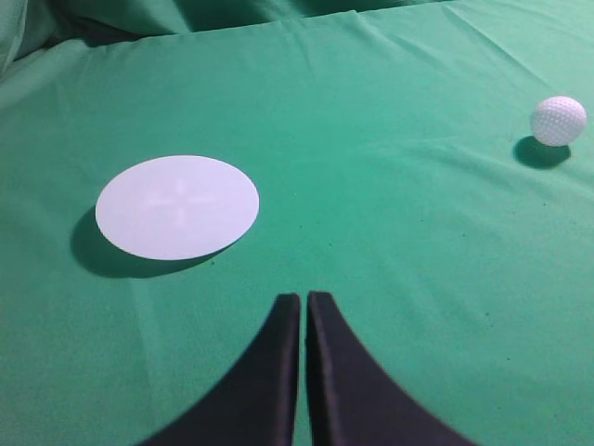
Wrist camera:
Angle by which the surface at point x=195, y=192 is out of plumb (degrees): 86°
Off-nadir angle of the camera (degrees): 48°
